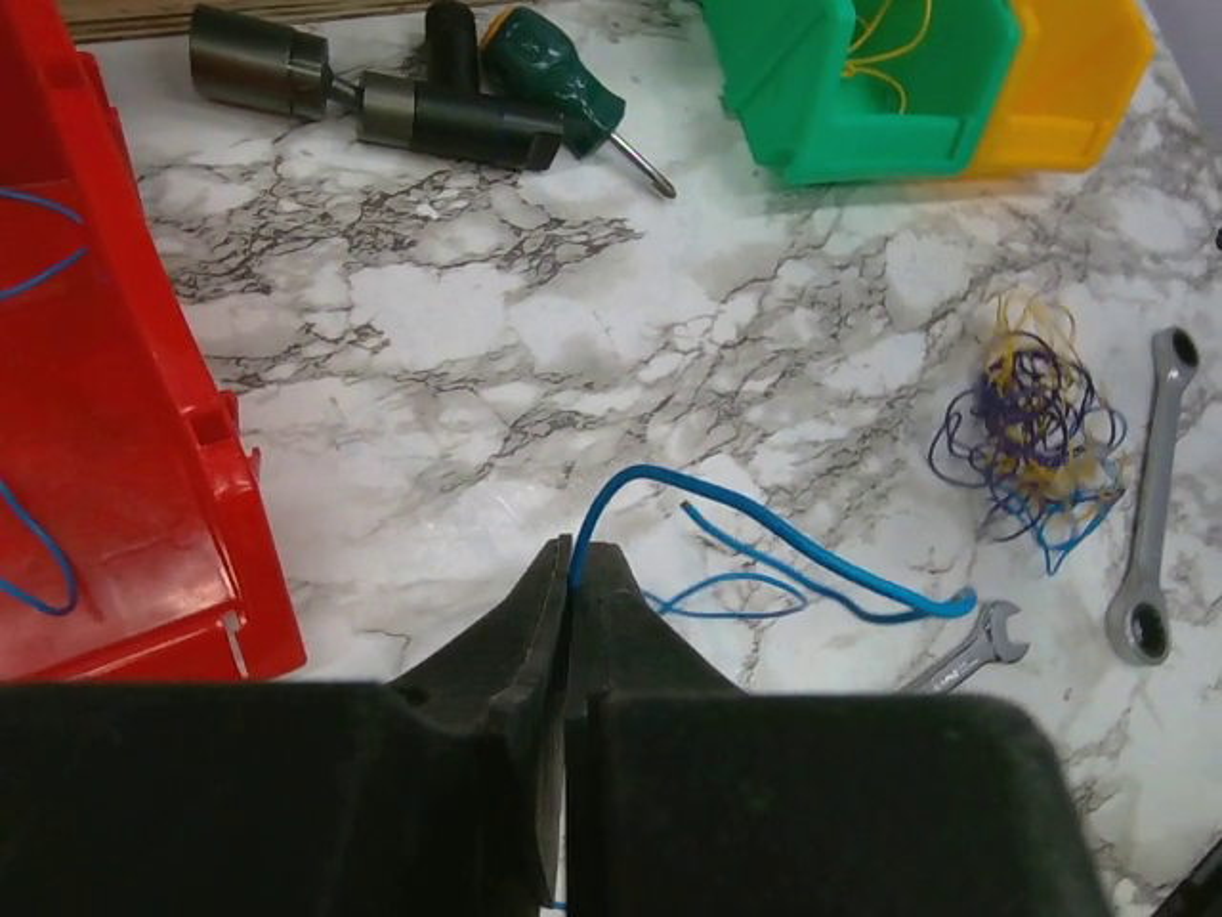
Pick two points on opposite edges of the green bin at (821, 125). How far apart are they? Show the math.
Actual size ≈ 13.4 cm
Opposite edges: (724, 92), (999, 92)
Size in pixels = 999 − 724 = 275 px
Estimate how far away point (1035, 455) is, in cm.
38.8
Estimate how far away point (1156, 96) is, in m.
0.562
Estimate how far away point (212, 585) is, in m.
0.220
